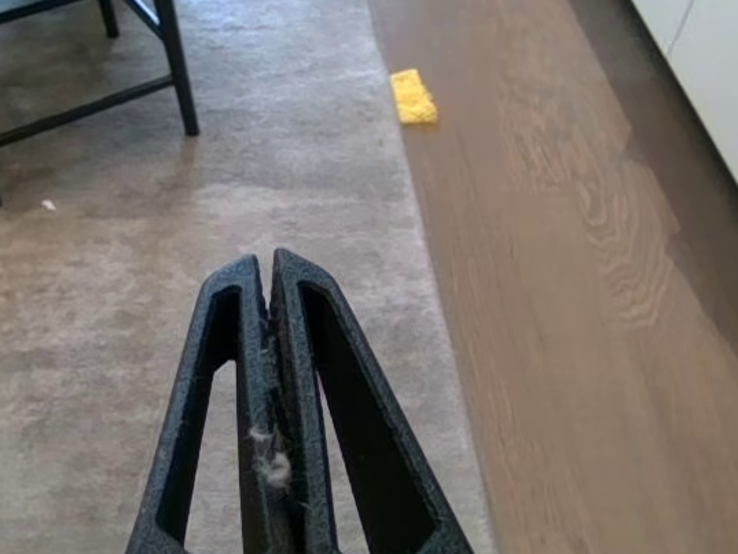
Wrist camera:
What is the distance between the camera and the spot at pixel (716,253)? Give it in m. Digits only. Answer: 1.577
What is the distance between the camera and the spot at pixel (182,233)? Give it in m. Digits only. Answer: 1.483
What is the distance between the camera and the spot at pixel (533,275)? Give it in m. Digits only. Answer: 1.505
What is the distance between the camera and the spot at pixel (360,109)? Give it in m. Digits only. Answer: 1.742
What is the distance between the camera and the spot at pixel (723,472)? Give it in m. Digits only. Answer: 1.299
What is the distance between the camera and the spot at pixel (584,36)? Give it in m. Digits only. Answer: 1.969
